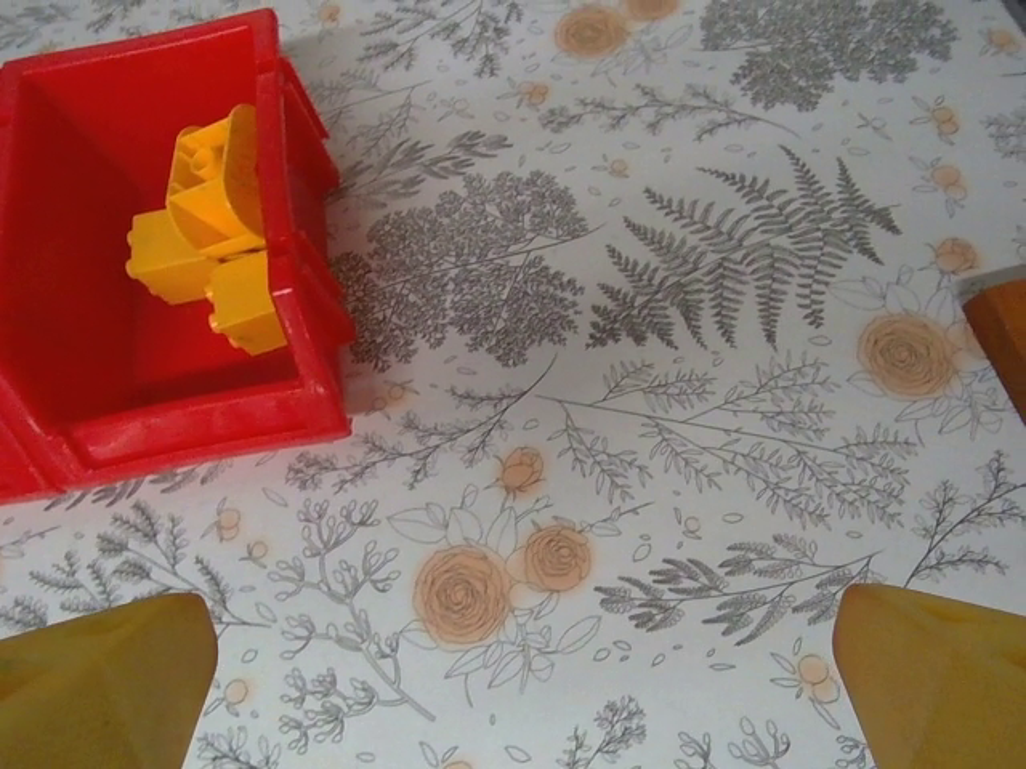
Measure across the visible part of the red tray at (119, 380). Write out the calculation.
Real span ≈ 18.3 cm
Opposite edges: (138, 38), (182, 464)
Span in pixels = √((182 - 138)² + (464 - 38)²) = 428 px
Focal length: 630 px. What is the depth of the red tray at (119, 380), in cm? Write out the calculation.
Distance from the camera = focal length · real span / span in pixels = 630 · 18.3 / 428 = 26.9 cm
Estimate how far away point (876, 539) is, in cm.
24.7
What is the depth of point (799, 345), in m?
0.277
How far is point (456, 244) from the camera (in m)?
0.309
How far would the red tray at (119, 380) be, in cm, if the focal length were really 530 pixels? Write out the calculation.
Distance from the camera = focal length · real span / span in pixels = 530 · 18.3 / 428 = 22.7 cm
